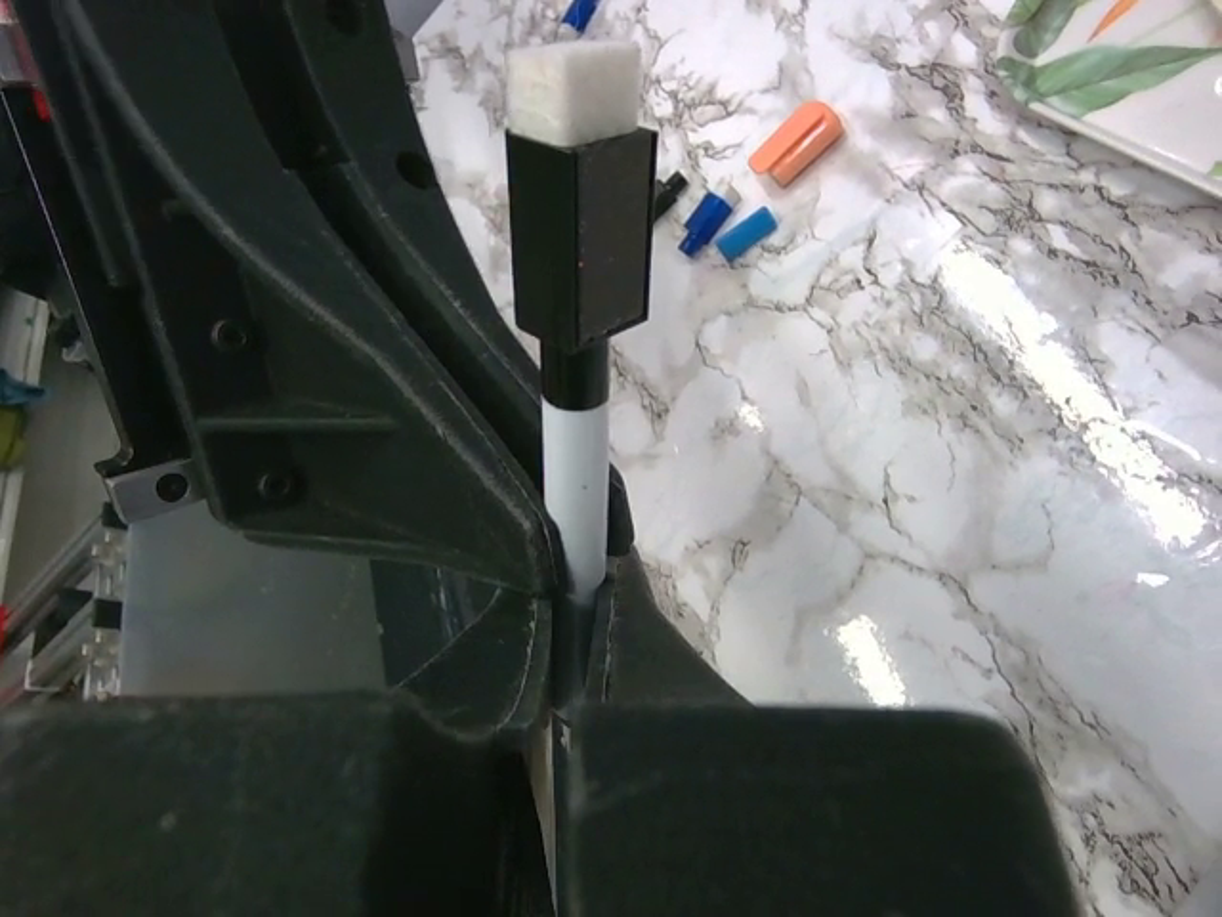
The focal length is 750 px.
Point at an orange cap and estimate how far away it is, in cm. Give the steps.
Location: (812, 128)
Edges: (780, 126), (812, 161)
Apparent size = √((812 - 780)² + (161 - 126)²) = 47 px
Real size ≈ 2.4 cm
Distance = focal length · real size / apparent size = 750 · 2.4 / 47 = 38.3 cm
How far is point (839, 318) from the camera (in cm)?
33.8
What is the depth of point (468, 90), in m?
0.61
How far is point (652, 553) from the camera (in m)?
0.37
